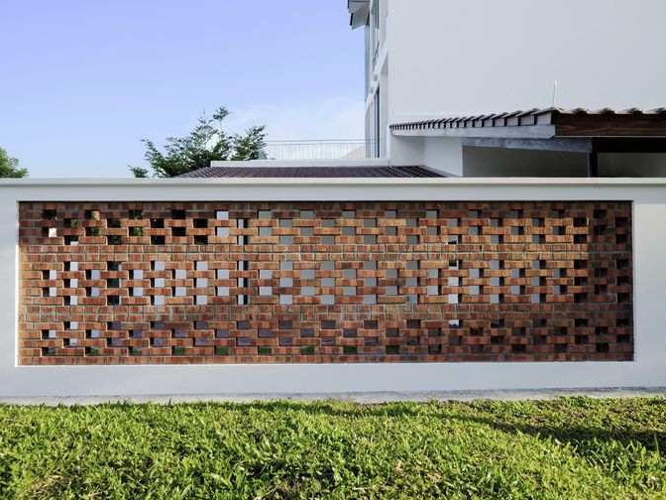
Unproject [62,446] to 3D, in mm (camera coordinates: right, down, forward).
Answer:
(-1744, 1271, 3965)

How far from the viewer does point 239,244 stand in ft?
19.5

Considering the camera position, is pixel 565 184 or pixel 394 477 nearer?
pixel 394 477

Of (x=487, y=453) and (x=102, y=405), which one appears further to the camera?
(x=102, y=405)

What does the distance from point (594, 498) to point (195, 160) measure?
36508 mm

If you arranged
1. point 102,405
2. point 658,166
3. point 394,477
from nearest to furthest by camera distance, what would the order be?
1. point 394,477
2. point 102,405
3. point 658,166

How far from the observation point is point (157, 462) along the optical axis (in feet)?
12.0

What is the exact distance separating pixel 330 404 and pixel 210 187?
2.34 m

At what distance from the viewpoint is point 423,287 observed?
603 centimetres

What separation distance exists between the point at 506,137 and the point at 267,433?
452cm

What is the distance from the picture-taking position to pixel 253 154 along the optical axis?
124 ft

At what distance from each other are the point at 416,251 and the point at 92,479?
3.61 metres

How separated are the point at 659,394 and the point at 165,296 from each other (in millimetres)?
4827

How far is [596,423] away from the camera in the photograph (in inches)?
196

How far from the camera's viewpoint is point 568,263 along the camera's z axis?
611 cm

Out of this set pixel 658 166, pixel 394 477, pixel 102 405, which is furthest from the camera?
pixel 658 166

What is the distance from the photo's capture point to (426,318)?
6.01 metres

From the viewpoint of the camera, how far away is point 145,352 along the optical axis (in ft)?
19.4

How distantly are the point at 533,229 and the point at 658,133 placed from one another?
4.68 feet

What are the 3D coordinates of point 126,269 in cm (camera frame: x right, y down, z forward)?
(-200, 19, 596)

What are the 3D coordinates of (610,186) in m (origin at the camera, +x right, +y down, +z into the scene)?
(2.74, -0.63, 6.06)

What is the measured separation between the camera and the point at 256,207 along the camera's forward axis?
5994 mm

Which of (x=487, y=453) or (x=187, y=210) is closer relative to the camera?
(x=487, y=453)
